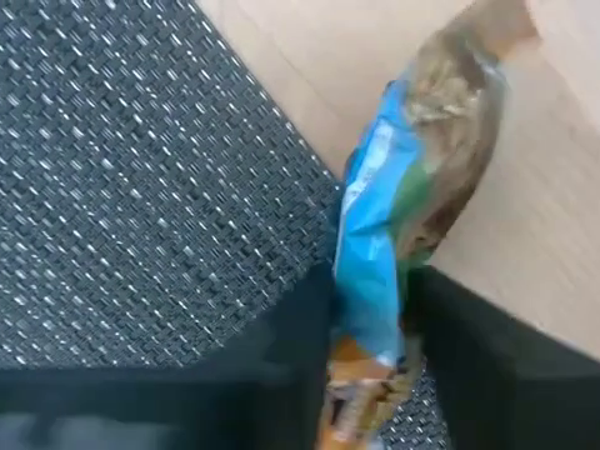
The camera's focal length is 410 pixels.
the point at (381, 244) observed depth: 8.0 cm
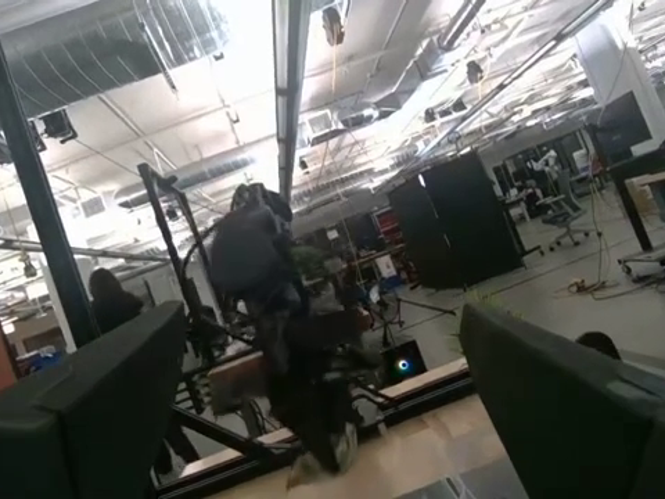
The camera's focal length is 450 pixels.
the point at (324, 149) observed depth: 558.2 cm
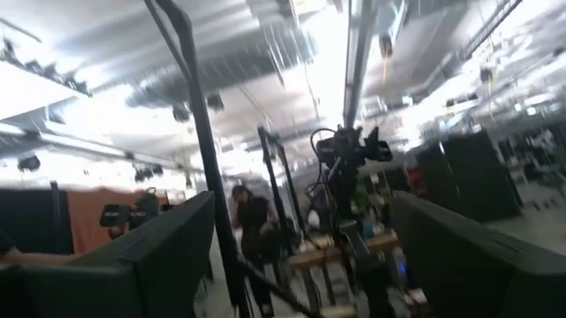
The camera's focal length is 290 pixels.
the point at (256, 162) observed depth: 492.7 cm
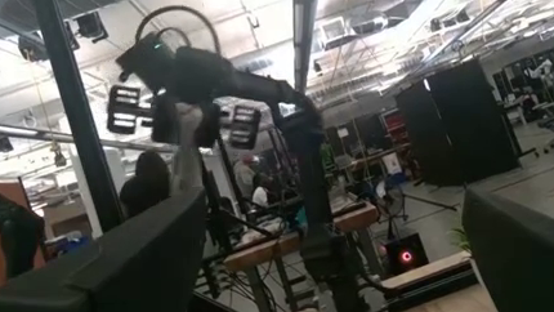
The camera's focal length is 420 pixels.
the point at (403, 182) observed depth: 529.9 cm
